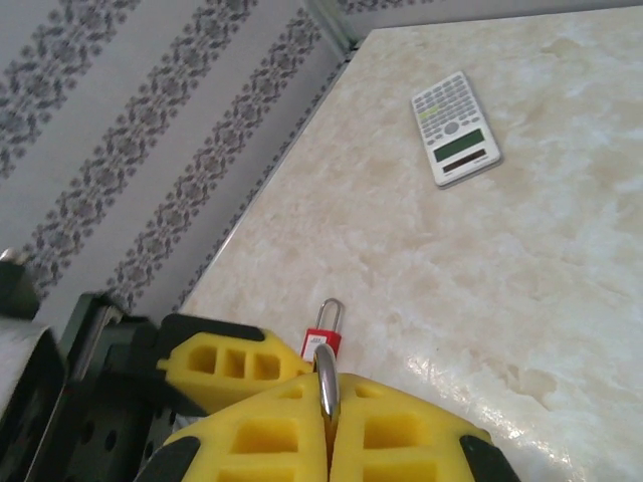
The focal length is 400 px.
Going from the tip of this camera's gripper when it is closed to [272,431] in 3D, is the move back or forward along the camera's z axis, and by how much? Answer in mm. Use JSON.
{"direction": "back", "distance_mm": 21}

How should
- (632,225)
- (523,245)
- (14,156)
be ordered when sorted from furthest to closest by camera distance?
(14,156) → (523,245) → (632,225)

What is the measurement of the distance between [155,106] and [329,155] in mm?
291

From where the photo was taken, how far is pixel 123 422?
146 millimetres

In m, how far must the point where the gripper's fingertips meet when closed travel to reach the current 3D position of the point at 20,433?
0.078

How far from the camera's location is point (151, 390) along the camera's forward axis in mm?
151

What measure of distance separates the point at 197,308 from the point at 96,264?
0.181 m

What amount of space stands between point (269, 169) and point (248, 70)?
0.614ft

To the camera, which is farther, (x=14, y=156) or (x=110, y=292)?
(x=110, y=292)

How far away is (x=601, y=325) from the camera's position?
0.323m

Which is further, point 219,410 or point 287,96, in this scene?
point 287,96

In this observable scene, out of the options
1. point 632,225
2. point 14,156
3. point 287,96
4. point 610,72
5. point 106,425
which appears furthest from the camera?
point 287,96

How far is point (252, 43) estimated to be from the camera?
27.47 inches

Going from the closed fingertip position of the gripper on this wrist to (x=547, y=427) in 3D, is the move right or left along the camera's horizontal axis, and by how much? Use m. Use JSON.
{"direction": "right", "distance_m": 0.180}

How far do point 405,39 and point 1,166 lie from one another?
640 millimetres

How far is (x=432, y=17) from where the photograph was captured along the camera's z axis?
629mm

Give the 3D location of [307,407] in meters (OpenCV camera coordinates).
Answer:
(-0.003, 0.030, 0.073)

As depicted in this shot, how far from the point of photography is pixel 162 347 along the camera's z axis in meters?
0.144

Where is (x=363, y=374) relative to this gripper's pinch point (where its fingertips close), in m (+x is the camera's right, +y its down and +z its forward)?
(0.045, 0.105, 0.337)

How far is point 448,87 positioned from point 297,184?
26.9cm

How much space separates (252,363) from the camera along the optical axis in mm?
149

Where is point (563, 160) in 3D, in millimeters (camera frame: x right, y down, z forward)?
(250, -88, 406)

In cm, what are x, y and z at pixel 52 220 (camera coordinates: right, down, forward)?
(-40.8, -3.8, 59.4)

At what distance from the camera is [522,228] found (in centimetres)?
39.9

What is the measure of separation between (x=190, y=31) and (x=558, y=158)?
56.6 cm

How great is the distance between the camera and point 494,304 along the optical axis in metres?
0.382

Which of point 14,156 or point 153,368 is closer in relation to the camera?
point 153,368
